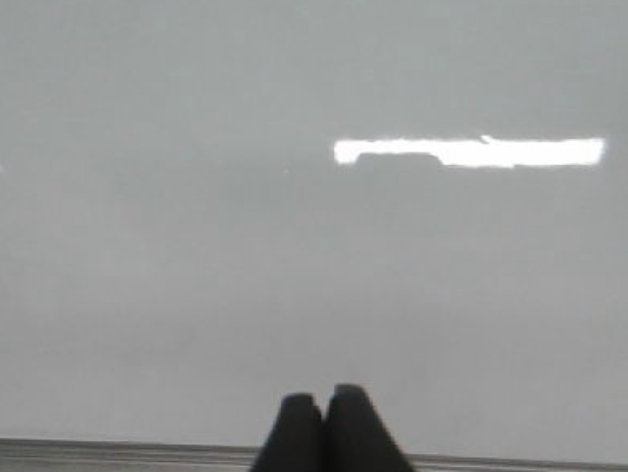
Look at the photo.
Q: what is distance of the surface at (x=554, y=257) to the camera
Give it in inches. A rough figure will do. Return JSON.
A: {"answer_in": 13}
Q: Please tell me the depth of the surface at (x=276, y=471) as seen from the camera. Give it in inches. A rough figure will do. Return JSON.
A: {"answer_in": 4}
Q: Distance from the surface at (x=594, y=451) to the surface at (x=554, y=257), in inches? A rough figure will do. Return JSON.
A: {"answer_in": 4}
